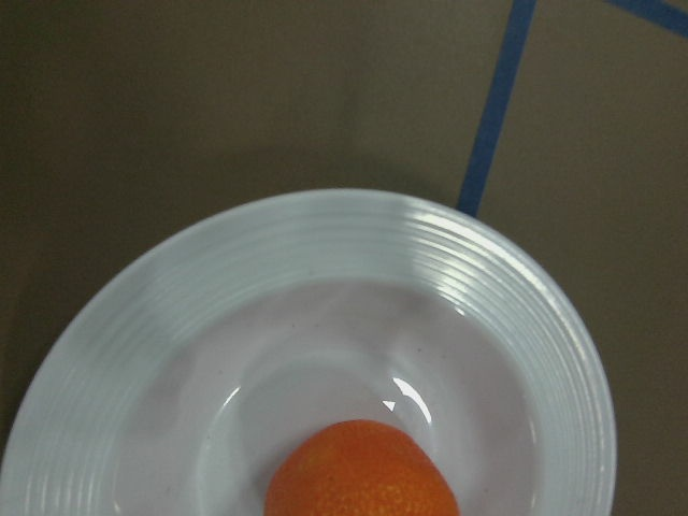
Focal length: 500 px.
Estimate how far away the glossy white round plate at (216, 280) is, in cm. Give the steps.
True size ≈ 18.5 cm
Opposite edges: (49, 353), (597, 353)
Size in pixels = 597 − 49 = 548 px
Depth = focal length × true size / size in pixels = 500 × 18.5 / 548 = 16.9 cm
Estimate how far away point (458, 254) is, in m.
0.171
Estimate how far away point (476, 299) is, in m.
0.178
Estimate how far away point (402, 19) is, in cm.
19.5
